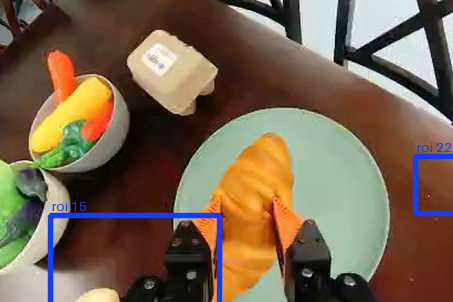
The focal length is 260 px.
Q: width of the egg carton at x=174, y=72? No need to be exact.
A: Best guess: 0.10 meters.
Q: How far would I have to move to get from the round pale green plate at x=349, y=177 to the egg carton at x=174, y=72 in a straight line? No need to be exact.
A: Straight line: 0.28 meters.
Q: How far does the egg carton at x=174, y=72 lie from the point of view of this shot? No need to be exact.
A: The depth is 0.38 meters.
